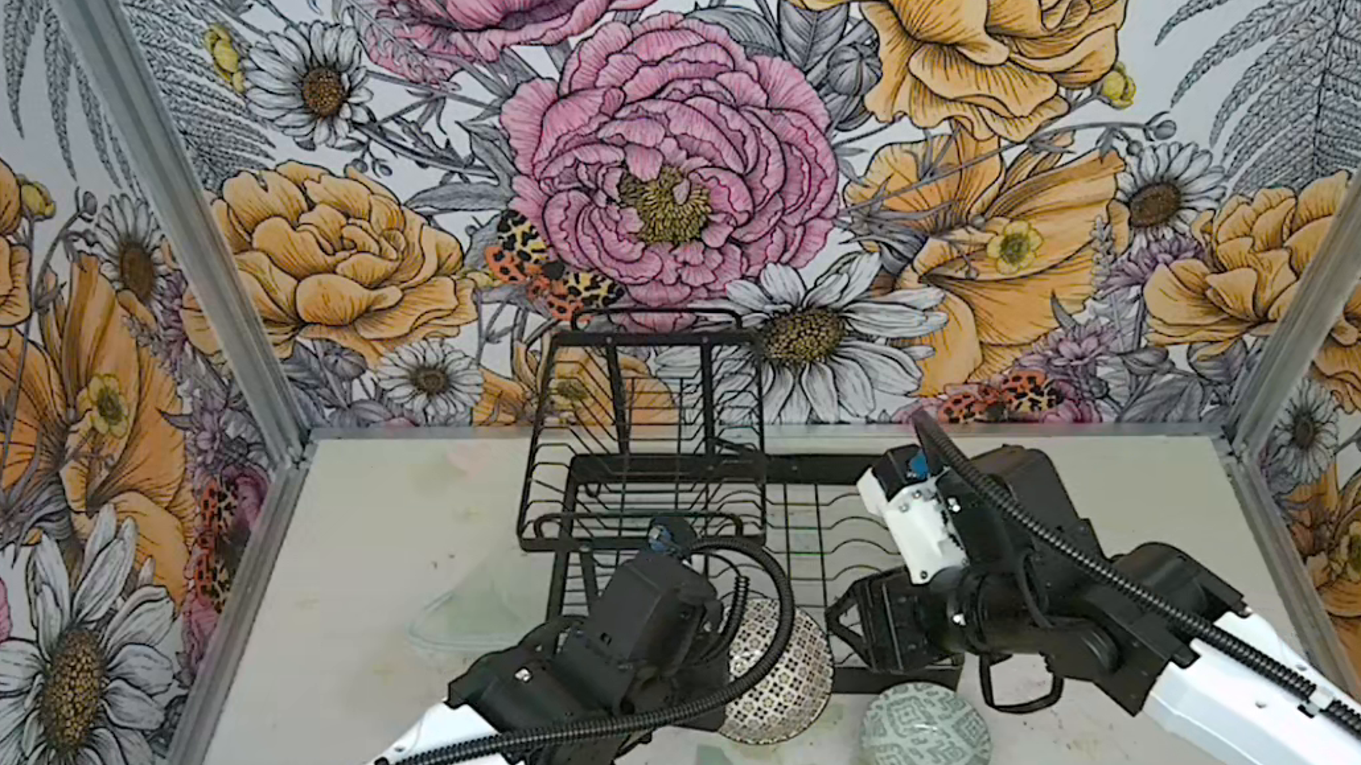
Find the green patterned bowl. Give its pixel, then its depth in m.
(926, 743), 0.958 m
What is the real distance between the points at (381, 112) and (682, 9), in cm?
30.9
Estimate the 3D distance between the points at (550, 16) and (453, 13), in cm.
8.5
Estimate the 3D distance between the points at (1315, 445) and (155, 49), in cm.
126.0
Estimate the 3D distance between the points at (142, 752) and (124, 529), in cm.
21.9
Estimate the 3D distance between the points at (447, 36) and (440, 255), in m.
0.240
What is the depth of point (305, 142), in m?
0.989
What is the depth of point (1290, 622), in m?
1.077
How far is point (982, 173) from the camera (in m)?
1.015
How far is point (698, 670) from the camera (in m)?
0.713
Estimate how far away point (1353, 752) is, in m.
0.464
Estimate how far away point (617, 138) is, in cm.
98.8
